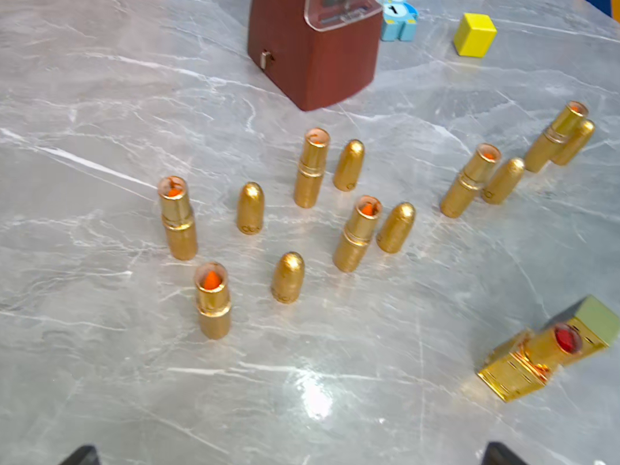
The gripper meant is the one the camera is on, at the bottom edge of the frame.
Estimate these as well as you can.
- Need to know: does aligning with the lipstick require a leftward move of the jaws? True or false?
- false
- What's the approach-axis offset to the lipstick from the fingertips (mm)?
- 97 mm
